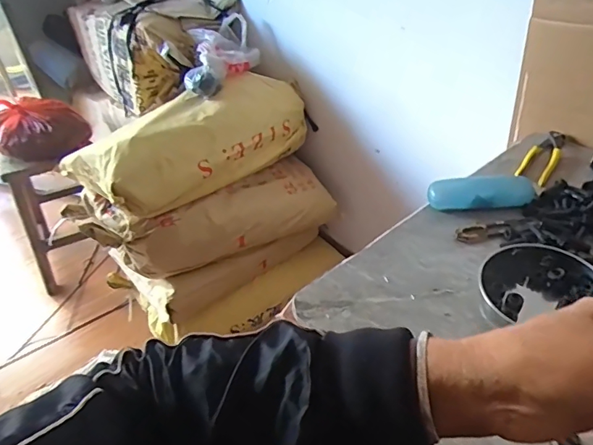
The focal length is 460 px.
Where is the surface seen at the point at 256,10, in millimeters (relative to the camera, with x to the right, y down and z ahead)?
(-124, -650, 1403)

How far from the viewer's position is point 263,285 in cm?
149.3

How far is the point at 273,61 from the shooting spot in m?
1.470

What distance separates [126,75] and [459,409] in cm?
152.9

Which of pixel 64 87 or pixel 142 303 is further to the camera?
pixel 64 87

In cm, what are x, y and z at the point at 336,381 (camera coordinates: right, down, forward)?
(2.2, 8.7, 25.0)

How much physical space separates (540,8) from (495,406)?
776 mm

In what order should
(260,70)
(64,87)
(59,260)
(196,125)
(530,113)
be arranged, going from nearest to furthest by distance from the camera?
(530,113)
(196,125)
(260,70)
(59,260)
(64,87)

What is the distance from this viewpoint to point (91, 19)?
62.43 inches

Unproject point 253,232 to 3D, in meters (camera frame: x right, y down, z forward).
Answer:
(-0.122, 0.027, 1.295)

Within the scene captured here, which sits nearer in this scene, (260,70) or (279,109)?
(279,109)

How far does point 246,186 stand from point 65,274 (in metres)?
0.997

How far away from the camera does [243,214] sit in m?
1.282

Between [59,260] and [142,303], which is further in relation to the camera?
[59,260]

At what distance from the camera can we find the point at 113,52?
156.4 cm

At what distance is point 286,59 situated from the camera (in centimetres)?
147.6

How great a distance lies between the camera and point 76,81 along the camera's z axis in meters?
2.116

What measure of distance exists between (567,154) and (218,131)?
2.568ft

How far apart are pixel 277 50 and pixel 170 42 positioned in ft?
1.088

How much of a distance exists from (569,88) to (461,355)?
76.3 centimetres

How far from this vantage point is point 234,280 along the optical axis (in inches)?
54.42

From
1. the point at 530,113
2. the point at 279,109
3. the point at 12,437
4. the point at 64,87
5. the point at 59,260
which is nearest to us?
the point at 12,437

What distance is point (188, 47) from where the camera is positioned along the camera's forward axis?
4.743 ft
